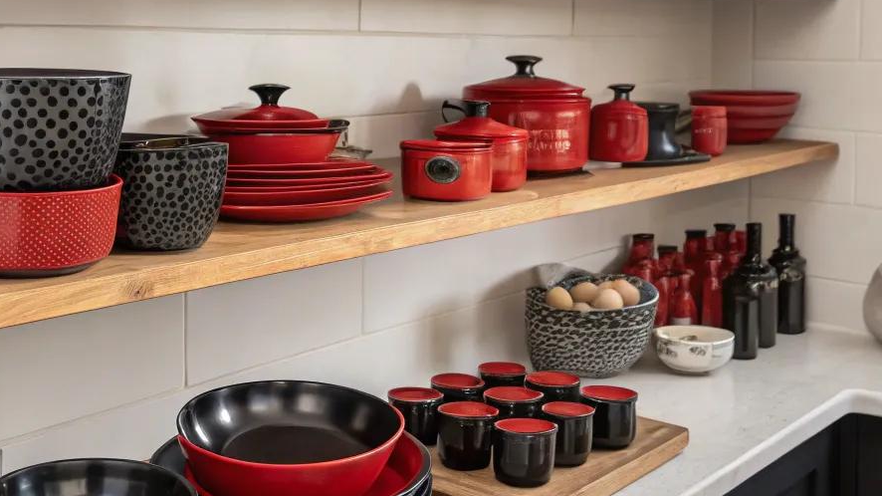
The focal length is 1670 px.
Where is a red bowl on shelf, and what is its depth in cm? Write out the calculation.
Position in the image: (285, 443)
Edge pixels: (178, 440), (395, 444)
Apparent size = √((395 - 178)² + (444 - 440)²) = 217 px
Actual size ≈ 22.5 cm
Distance = focal length × actual size / apparent size = 1670 × 22.5 / 217 = 173.2 cm
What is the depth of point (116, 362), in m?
1.78
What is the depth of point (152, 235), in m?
1.52
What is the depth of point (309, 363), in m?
2.02
